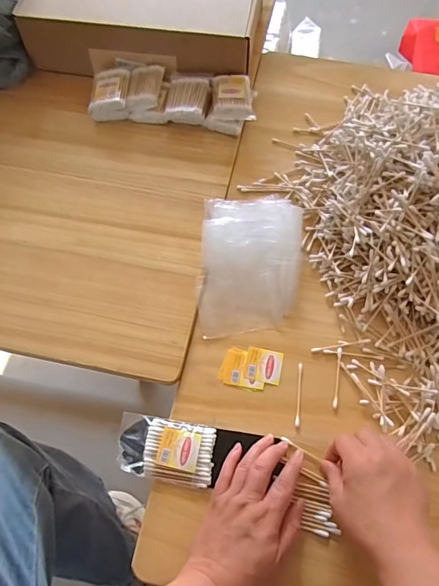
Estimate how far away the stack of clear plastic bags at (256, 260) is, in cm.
54.8
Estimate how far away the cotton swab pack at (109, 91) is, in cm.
65.3
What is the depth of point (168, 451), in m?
0.456
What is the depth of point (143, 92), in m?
0.640
